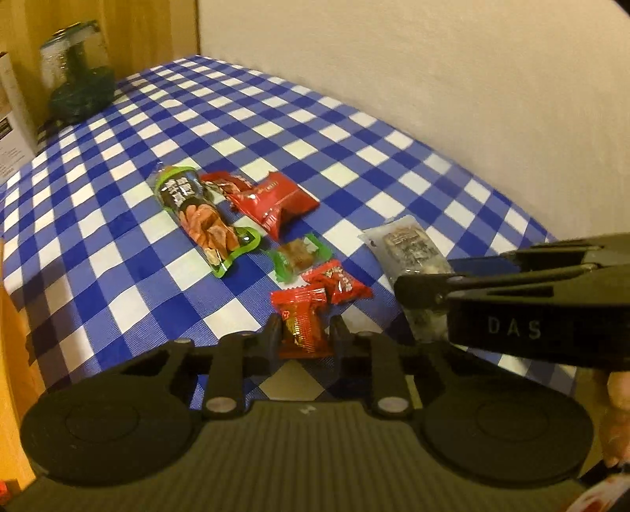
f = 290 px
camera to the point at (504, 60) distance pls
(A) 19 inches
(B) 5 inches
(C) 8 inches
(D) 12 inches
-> C
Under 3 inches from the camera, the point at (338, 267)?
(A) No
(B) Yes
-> A
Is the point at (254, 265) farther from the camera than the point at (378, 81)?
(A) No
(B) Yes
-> A
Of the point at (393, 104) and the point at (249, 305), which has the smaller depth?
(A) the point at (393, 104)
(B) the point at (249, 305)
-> B
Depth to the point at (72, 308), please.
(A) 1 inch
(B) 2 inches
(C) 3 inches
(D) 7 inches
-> D
